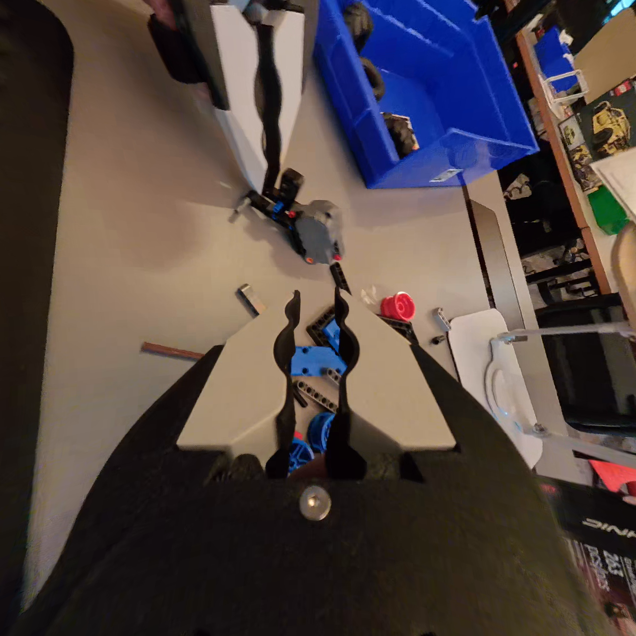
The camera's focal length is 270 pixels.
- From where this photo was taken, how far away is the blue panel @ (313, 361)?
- Approx. 215 millimeters.
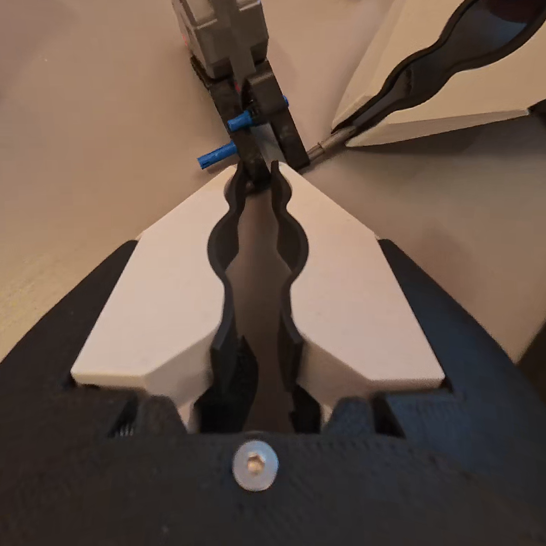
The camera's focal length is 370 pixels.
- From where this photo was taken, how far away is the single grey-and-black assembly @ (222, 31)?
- Approx. 108 millimeters.
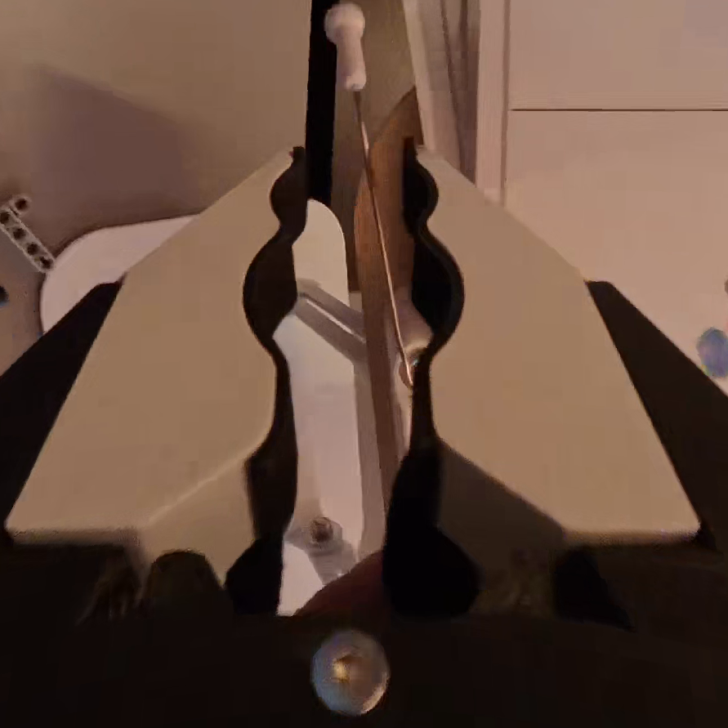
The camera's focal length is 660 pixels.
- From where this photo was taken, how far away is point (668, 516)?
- Approx. 70 millimeters.
